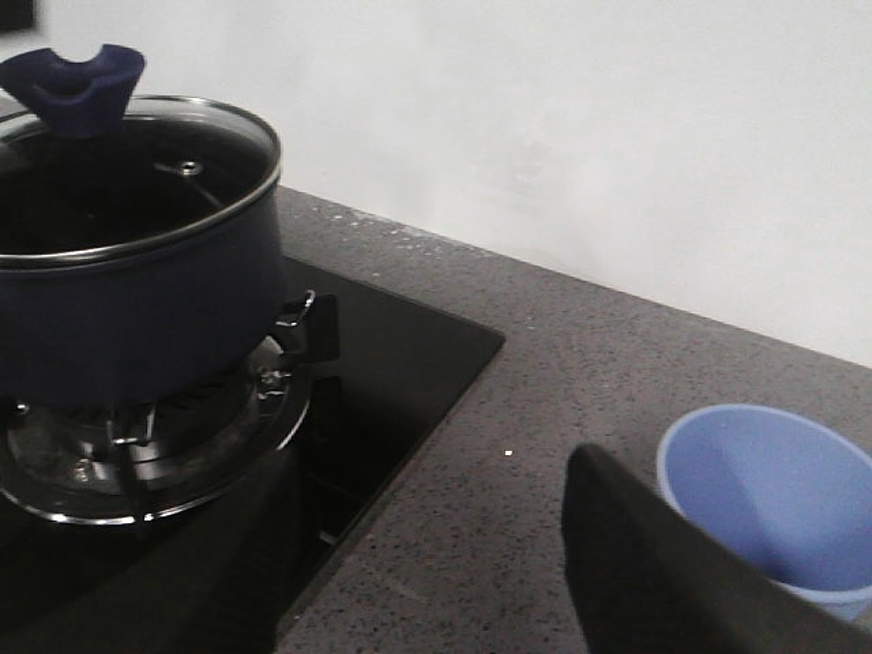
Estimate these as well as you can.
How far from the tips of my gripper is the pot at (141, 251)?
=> 194 mm.
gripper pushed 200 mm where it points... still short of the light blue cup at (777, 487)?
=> Nope.
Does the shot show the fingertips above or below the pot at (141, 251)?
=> Below.
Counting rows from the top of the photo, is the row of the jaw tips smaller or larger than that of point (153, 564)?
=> Smaller.
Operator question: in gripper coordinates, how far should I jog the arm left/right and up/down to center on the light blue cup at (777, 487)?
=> Right by 136 mm, then down by 89 mm.
